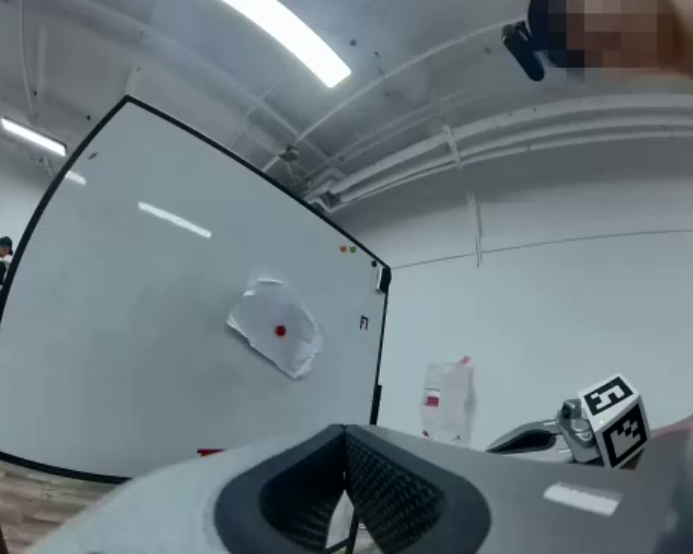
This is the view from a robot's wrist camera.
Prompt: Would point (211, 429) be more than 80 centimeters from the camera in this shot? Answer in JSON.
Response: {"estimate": false}

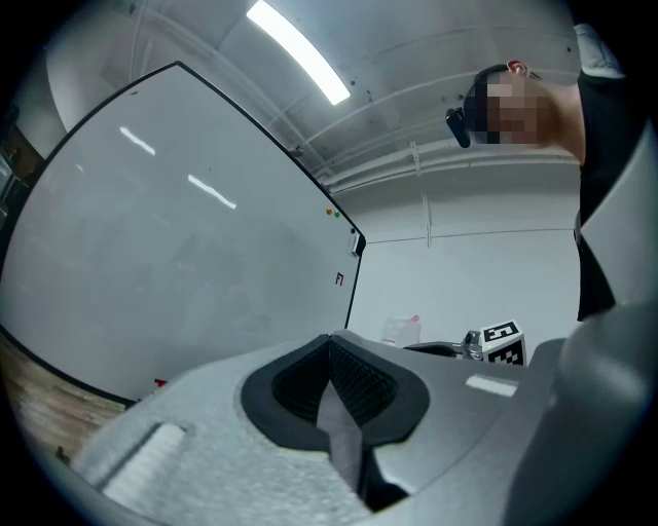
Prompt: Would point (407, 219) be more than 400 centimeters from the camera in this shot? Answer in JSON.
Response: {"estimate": false}

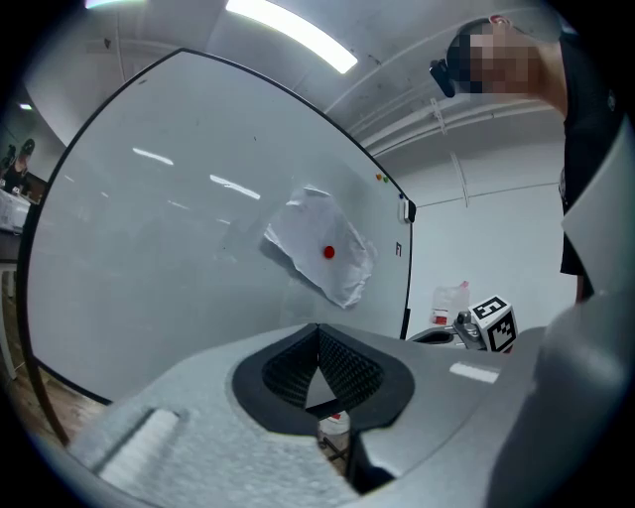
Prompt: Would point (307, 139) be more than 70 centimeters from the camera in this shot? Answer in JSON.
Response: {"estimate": false}

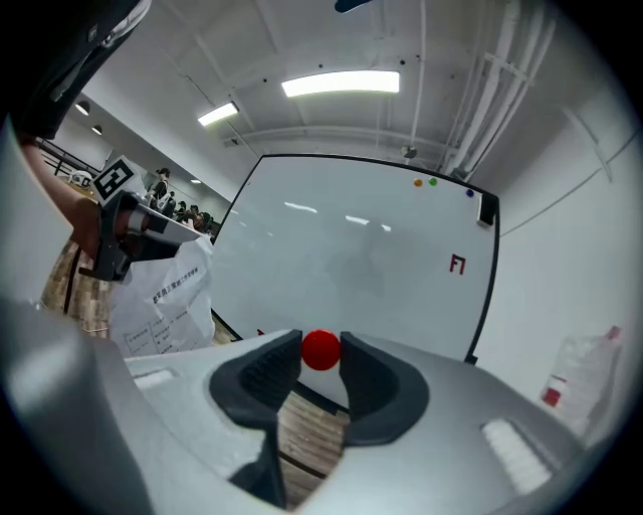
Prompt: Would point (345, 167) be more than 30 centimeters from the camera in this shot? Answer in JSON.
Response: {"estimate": true}

